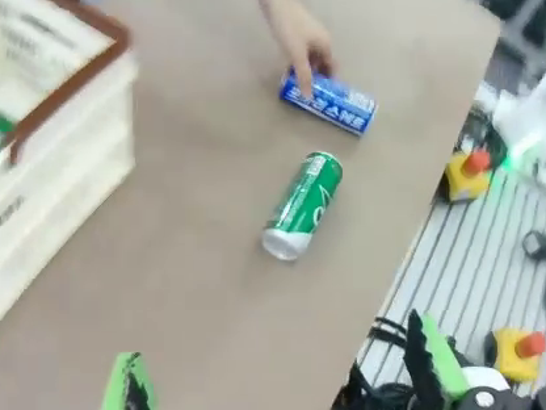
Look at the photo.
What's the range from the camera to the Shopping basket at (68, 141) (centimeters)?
About 37.4 cm
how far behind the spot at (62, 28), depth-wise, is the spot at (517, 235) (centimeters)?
About 39.5 cm
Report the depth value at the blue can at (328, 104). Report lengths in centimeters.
About 64.2 cm
